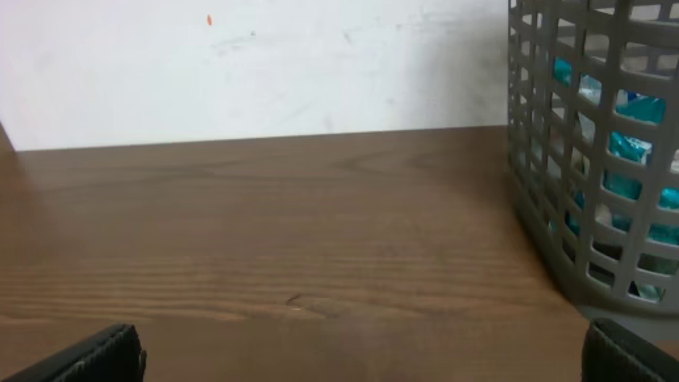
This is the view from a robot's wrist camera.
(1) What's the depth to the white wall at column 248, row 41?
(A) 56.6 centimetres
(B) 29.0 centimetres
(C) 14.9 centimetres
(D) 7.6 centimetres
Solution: (A)
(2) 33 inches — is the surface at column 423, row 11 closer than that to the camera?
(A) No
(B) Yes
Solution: (B)
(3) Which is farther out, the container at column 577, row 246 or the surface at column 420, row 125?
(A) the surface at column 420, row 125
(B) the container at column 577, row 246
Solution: (A)
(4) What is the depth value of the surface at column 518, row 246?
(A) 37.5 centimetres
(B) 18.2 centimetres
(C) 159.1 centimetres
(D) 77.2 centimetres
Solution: (A)
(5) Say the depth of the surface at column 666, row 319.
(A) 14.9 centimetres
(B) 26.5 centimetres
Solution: (B)
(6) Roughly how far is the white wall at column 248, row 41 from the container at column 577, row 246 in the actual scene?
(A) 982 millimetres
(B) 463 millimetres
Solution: (B)
